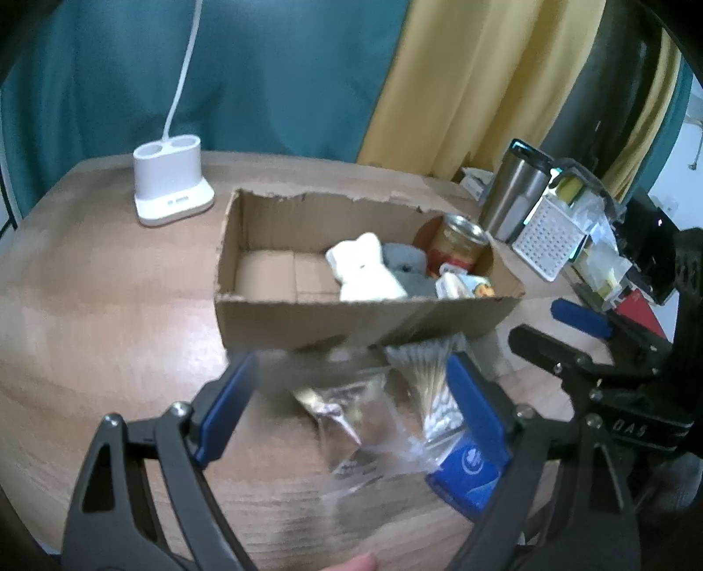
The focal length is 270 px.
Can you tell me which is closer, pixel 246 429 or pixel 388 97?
pixel 246 429

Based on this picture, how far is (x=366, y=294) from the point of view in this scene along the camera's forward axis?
0.653 feet

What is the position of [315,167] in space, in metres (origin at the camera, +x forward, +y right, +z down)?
(0.438, -0.060, -0.204)

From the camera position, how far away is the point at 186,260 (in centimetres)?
22.5

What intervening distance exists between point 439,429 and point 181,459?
0.540ft

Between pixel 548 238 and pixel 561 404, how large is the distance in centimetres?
26.1

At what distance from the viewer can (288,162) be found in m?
0.429

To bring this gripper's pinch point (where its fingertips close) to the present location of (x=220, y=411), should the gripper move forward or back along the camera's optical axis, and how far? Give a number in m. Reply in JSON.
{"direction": "back", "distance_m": 0.059}

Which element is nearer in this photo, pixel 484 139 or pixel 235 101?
pixel 235 101

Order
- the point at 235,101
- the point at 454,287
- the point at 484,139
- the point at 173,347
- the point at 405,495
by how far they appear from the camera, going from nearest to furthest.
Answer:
the point at 405,495, the point at 173,347, the point at 454,287, the point at 235,101, the point at 484,139

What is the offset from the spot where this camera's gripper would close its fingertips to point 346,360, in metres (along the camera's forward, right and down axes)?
(0.071, -0.003, 0.025)

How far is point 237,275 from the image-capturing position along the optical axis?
223mm

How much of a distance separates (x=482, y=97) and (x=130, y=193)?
0.658 metres

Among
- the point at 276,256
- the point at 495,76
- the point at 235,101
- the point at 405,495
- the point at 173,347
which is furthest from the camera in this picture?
the point at 495,76

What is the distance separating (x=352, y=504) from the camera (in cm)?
12.7

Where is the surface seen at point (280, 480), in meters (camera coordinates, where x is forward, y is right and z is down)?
(0.129, -0.043, 0.121)

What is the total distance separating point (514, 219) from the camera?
1.246ft

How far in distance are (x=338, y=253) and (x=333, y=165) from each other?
0.297 m

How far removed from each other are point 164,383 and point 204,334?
0.051m

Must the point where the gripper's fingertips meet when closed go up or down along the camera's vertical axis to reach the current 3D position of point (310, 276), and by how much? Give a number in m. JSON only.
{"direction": "up", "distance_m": 0.042}

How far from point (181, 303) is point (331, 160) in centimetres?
39.3

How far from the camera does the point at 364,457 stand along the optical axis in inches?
4.80

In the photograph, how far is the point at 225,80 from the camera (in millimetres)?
303

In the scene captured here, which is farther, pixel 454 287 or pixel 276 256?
pixel 276 256

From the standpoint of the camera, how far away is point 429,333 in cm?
21.4

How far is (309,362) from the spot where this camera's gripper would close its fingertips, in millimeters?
73

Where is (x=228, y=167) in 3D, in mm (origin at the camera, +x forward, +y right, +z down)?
(370, -194, -186)
